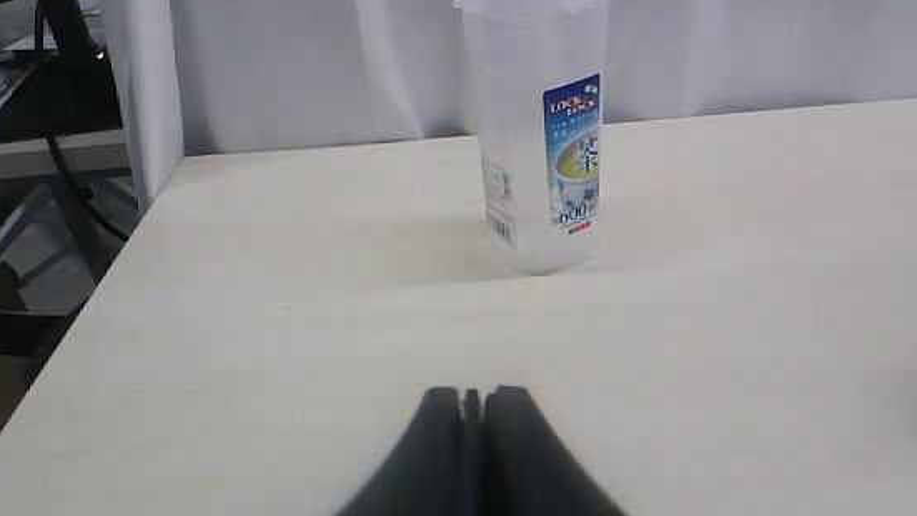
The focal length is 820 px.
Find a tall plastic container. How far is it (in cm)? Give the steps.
Position in the image: (536, 119)
Edge pixels: (473, 117), (603, 117)
Span in pixels = 603 − 473 = 130 px
True span ≈ 7.3 cm
Distance from the camera = focal length × true span / span in pixels = 820 × 7.3 / 130 = 46.0 cm
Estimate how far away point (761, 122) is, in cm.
66.1
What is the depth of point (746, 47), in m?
0.658
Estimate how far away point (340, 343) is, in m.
0.454
